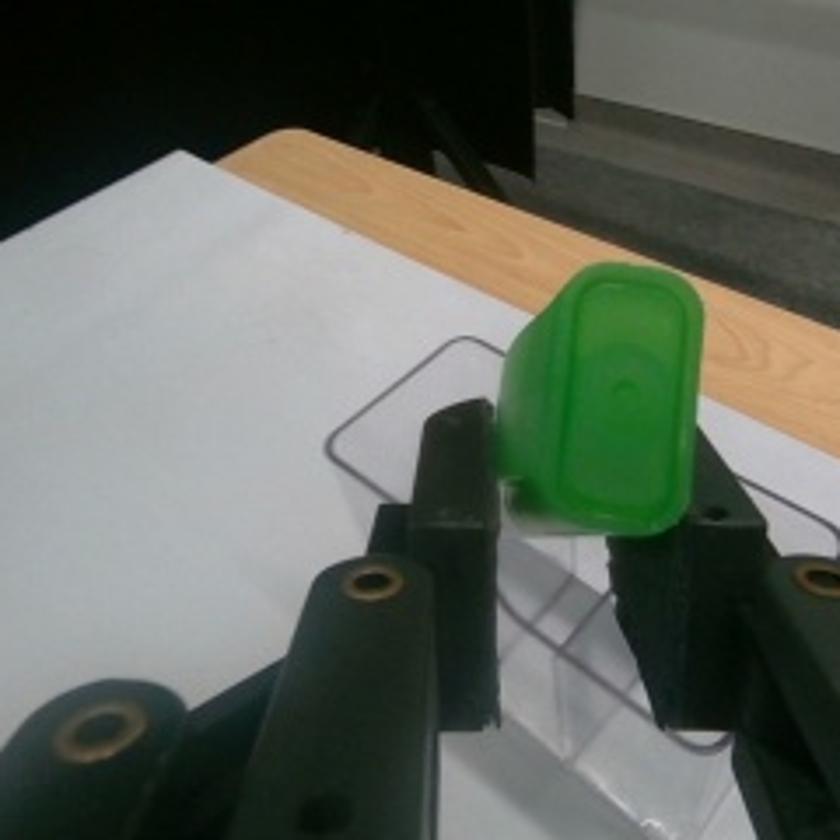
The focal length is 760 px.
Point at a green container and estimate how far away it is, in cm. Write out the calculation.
Location: (603, 400)
Edge pixels: (586, 533), (605, 264)
Size in pixels = √((605 − 586)² + (533 − 264)²) = 270 px
Real size ≈ 2.7 cm
Distance from the camera = focal length × real size / size in pixels = 760 × 2.7 / 270 = 7.6 cm
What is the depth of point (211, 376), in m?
0.396
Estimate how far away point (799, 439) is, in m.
0.351
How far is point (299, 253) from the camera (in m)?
0.464
